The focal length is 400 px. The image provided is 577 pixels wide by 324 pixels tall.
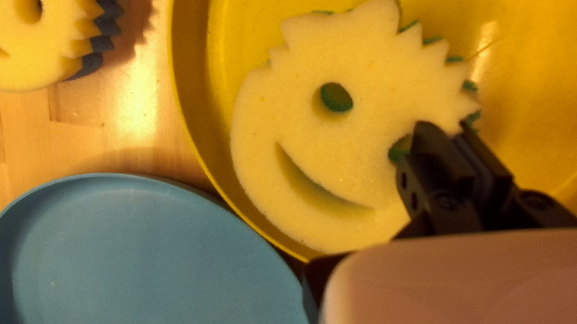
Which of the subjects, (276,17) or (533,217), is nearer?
(533,217)

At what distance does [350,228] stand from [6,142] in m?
0.24

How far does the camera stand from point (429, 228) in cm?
10.8

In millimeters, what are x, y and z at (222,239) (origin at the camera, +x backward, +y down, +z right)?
(-264, 51, -44)

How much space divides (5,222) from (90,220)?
2.09 inches

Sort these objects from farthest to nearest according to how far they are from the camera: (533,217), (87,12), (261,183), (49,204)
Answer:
(49,204), (87,12), (261,183), (533,217)

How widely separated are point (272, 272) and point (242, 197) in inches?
2.54

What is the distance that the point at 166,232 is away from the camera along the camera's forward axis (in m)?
0.27

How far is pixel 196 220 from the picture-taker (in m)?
0.26

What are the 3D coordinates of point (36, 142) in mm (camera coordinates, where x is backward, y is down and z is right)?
(-261, -13, -167)

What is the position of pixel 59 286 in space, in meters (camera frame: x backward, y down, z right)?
(-0.298, 0.094, -0.172)

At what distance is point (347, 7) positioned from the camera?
0.21m

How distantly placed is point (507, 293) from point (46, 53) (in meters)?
0.22

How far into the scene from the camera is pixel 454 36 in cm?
20.5

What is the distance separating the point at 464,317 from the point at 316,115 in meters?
0.10

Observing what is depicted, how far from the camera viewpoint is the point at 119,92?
24.2 cm

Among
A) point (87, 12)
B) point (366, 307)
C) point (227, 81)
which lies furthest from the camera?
point (227, 81)

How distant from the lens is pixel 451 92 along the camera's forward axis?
14.5cm

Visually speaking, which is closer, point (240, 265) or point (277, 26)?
point (277, 26)

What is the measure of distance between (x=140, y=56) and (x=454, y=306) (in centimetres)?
21.8

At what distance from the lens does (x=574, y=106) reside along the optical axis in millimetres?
209

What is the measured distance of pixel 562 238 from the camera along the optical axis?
79mm

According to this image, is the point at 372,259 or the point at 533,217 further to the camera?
the point at 533,217
